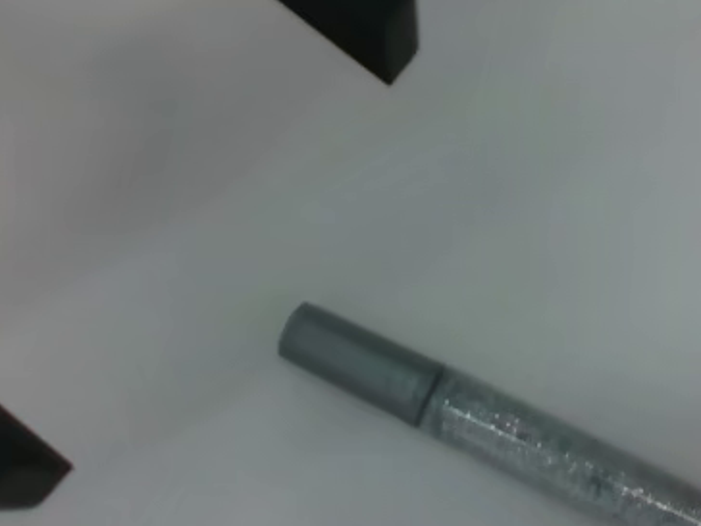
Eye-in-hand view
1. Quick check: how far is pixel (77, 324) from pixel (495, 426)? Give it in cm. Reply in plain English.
Just about 9.2 centimetres.
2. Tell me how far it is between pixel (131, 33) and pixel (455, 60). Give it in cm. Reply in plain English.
~7.2 centimetres
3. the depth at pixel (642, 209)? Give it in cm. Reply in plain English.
Roughly 23.9 centimetres from the viewpoint.
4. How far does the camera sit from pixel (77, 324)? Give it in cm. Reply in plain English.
25.3 centimetres, roughly.
